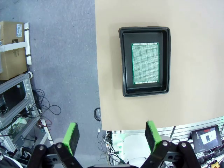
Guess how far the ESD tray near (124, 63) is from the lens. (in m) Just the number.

0.321

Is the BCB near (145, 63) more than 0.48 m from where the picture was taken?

no

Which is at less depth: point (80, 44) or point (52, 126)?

point (80, 44)

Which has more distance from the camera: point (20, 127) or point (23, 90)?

point (20, 127)

